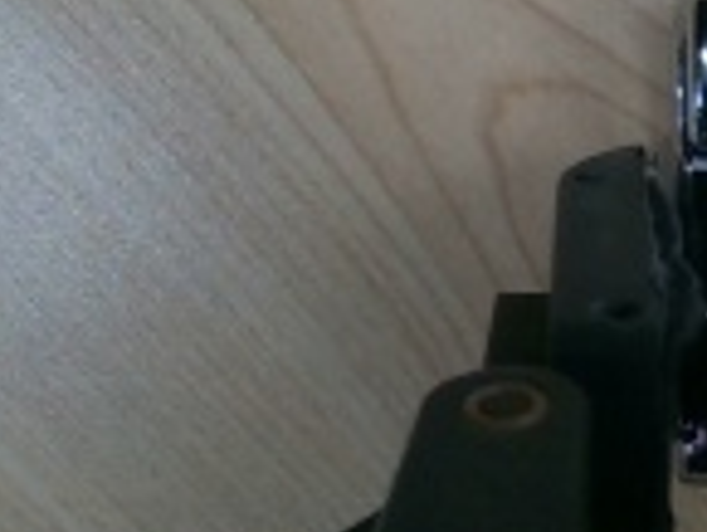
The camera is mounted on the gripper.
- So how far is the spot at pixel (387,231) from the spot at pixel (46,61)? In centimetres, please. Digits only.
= 4.0
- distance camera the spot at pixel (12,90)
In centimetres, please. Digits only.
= 12.1
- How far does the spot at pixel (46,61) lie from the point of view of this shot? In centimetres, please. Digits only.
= 11.9
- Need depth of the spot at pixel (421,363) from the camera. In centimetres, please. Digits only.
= 11.5
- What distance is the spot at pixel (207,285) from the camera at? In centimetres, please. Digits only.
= 11.9
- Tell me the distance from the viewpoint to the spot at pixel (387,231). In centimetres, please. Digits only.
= 11.4
